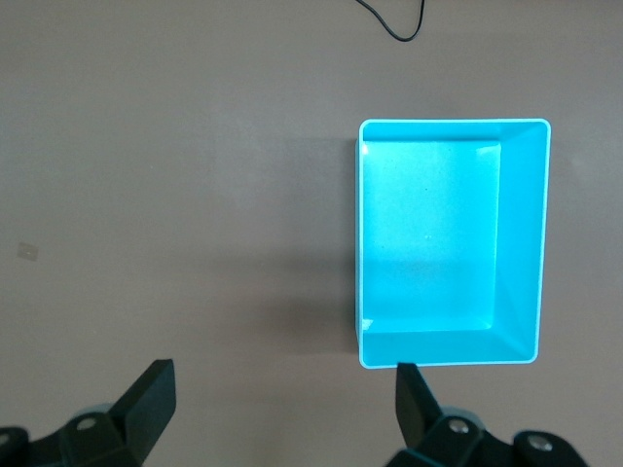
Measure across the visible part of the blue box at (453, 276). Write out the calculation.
Physical span: about 32.0 cm
Opposite edges: (453, 120), (453, 364)
Apparent span = 364 - 120 = 244 px
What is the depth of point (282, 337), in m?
0.590
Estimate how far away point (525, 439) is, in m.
0.098
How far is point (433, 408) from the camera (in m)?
0.115
